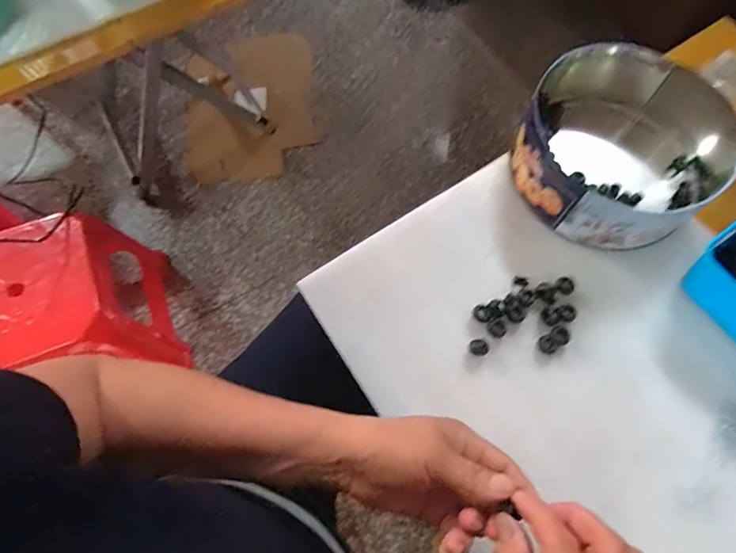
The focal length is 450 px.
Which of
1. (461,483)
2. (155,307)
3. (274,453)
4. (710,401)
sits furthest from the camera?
(155,307)

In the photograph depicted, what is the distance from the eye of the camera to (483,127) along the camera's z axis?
116.0cm

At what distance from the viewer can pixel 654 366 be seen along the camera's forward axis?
407 mm

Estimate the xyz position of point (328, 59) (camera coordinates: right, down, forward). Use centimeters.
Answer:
(-11.1, -61.1, 127.4)

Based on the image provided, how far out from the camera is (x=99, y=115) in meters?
1.32

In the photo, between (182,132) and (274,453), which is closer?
(274,453)

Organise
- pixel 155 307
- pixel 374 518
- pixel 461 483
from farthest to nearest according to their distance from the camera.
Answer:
pixel 155 307 → pixel 374 518 → pixel 461 483

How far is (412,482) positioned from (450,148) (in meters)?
0.97

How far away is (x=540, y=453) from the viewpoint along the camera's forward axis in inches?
15.37

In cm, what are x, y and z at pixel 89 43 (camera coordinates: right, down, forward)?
(-39.9, -33.3, 64.5)

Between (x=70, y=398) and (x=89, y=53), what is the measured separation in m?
0.56

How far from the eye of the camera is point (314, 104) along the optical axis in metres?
1.23

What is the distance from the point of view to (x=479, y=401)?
0.41 m

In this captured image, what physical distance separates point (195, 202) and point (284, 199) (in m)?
0.23

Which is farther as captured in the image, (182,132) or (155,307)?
(182,132)

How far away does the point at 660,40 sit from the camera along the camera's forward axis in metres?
1.05

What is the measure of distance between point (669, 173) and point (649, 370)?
0.731 ft

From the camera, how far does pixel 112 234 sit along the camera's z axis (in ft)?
3.29

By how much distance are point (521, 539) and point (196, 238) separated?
3.299ft

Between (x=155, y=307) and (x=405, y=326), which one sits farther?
(x=155, y=307)

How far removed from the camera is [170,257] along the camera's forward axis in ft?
3.53

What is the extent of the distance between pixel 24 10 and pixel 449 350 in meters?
0.77

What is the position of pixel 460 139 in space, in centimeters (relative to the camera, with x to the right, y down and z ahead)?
(23.4, -34.9, 114.7)
